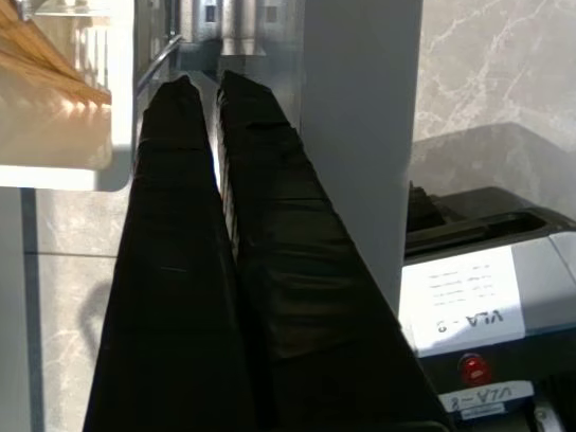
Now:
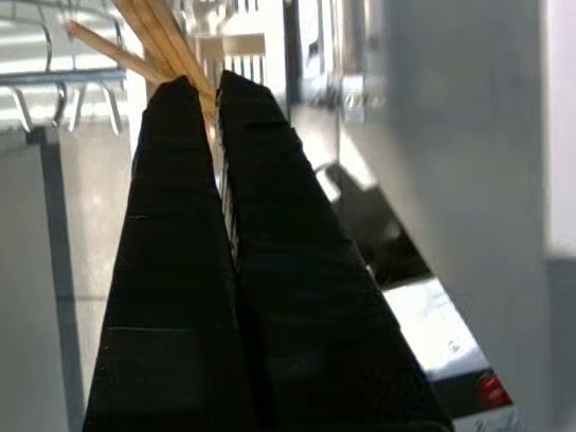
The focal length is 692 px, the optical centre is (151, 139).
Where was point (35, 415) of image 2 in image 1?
[2, 376]
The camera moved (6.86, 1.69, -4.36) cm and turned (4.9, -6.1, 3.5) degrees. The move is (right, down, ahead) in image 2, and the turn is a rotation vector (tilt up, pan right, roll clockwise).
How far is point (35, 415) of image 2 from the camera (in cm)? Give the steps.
Match in image 1: (2, 376)
Lens distortion: small
With the camera's turn undone = (2, 376) rotated by (-4.9, 6.1, -3.5) degrees = (91, 446)
Shift in x = 91 − 35 = 56 px
Pixels from centre = 91 − 151 = -60 px
Depth = (focal length × move right − pixels from centre × move ahead) ÷ shift = (692 × 6.86 − (-60) × (-4.36)) ÷ 56 = (4747.12 − 261.6) ÷ 56 = 4485.52 ÷ 56 = 80.1 cm
